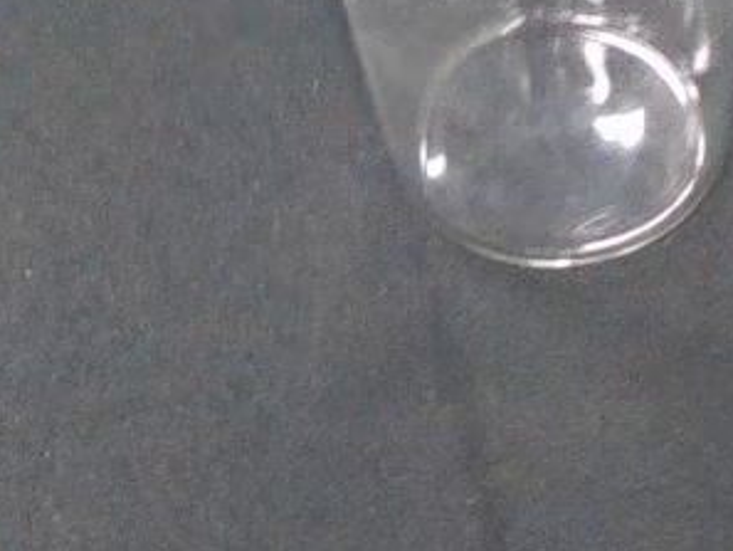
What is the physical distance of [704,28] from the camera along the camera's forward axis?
0.875 ft

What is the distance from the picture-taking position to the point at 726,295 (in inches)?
11.31

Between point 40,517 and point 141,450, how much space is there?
0.071 ft

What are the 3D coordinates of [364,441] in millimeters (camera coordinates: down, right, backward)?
(31, -1, -285)

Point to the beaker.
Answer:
(531, 1)

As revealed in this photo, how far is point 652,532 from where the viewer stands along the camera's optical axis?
0.869 ft

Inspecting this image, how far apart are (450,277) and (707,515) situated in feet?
0.234

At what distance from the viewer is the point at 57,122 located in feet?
1.114

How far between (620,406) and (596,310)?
0.071 feet

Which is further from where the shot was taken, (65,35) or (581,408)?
(65,35)

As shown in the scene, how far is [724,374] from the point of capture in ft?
0.914

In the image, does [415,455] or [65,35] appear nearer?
[415,455]

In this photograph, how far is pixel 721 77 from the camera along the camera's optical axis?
28.4 cm

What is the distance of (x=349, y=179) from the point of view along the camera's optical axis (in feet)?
1.043

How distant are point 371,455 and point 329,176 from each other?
6.6 centimetres

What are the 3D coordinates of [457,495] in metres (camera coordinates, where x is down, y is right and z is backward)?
(0.040, 0.017, -0.275)

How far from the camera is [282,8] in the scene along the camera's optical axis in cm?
34.6
